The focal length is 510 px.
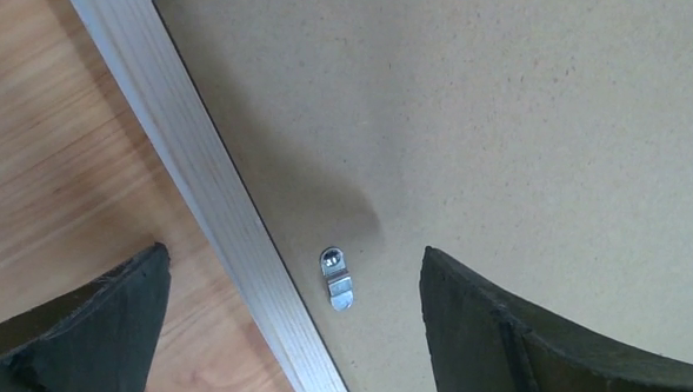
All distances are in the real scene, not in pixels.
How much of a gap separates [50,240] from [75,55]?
0.05m

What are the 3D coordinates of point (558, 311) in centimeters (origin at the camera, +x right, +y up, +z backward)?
(8.9, -4.9, -22.5)

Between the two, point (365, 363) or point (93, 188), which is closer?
point (93, 188)

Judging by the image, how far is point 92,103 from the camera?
124 mm

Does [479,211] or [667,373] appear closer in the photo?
[667,373]

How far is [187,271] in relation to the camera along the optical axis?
0.500ft

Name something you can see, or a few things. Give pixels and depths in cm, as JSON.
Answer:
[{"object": "metal clip", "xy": [338, 278], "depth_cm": 17.6}]

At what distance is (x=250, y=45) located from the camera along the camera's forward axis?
136 millimetres

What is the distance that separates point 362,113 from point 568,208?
0.327 feet

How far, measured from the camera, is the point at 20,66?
0.11m

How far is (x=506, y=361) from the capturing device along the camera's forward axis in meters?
0.09

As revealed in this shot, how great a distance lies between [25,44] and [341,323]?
0.13 meters

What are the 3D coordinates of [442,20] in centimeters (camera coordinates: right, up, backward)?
(2.9, 5.3, -15.8)

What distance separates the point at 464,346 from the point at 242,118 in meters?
0.08

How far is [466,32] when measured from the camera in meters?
0.16

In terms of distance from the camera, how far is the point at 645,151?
213mm

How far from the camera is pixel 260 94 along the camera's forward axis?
0.14m

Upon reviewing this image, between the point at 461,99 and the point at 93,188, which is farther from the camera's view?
the point at 461,99
